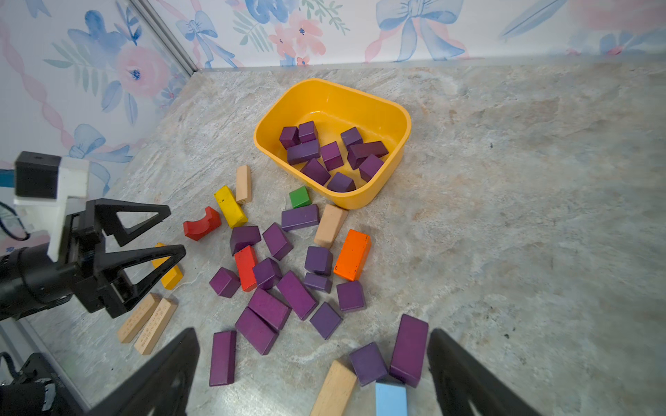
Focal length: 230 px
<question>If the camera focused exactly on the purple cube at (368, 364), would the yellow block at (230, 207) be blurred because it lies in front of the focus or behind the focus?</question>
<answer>behind the focus</answer>
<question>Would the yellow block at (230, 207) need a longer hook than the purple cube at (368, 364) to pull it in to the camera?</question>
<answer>yes</answer>
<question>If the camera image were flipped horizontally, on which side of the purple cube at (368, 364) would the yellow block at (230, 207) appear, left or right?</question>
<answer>right</answer>
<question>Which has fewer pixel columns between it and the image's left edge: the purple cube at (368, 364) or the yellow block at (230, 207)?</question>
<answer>the yellow block</answer>
